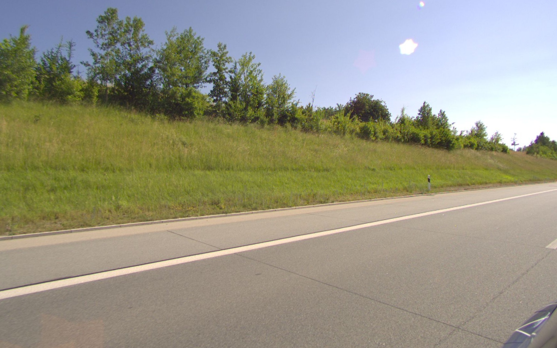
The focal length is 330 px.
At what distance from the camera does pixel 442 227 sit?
880 centimetres

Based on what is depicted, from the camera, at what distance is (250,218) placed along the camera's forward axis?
10008 mm

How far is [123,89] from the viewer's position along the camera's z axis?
66.5 feet

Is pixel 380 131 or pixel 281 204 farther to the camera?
pixel 380 131

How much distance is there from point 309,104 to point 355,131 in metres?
5.06

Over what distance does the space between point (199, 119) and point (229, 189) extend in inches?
362

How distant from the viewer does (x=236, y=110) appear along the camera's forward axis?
23287 mm

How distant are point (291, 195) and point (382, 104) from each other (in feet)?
203

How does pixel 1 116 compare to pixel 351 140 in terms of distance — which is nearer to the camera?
pixel 1 116

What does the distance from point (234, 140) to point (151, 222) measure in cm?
1133

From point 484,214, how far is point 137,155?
1282 centimetres

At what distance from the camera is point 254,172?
16.3 meters

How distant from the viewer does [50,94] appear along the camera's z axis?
1681 centimetres

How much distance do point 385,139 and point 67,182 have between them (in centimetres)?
3224

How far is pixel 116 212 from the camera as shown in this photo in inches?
381

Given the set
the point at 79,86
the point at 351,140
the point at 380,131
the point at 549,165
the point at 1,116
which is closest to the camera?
the point at 1,116

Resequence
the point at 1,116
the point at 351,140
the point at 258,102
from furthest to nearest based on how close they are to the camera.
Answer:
1. the point at 351,140
2. the point at 258,102
3. the point at 1,116

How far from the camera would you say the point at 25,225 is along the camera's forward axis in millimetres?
7797

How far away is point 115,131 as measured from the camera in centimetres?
1514

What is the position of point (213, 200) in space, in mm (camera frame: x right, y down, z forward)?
(-2409, 946, 12344)

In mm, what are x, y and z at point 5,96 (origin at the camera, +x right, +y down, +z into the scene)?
(-12500, -3422, 14503)

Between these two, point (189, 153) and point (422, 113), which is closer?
point (189, 153)

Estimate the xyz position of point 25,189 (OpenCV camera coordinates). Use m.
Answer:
(-7.32, 0.44, 9.26)
